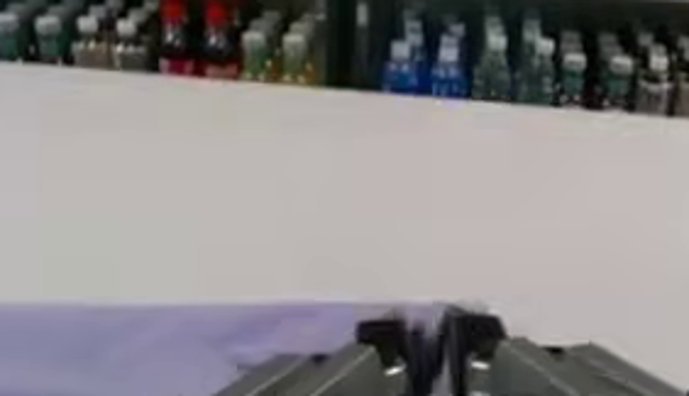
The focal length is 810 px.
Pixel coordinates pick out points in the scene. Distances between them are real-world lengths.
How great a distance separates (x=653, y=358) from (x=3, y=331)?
0.874ft

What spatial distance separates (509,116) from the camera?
548mm

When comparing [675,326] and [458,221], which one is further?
[458,221]

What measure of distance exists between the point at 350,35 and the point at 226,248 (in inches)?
37.69

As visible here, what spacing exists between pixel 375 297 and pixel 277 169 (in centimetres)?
13.5

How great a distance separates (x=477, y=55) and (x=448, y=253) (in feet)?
3.557

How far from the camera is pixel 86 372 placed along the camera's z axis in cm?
31.9

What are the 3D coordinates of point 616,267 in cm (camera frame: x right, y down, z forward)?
(13.5, 3.4, 38.7)

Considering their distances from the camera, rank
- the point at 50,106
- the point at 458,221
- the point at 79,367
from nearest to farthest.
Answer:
the point at 79,367, the point at 458,221, the point at 50,106

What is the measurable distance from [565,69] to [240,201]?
1034mm

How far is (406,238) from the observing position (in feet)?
1.350

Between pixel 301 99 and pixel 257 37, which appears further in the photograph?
pixel 257 37

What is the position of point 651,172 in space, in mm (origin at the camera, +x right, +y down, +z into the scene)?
(188, -16, 478)

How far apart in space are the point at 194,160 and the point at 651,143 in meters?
0.290

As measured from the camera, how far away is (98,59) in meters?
1.464

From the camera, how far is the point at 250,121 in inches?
21.02

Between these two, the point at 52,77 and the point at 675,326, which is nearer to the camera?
the point at 675,326

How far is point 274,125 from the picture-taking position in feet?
1.729

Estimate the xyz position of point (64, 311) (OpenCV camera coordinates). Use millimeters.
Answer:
(-115, 47, 352)

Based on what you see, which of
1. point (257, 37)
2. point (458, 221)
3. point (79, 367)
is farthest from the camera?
point (257, 37)

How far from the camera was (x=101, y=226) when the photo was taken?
1.378 feet

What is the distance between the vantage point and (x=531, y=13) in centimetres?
152.9

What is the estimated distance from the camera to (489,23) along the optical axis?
4.717ft
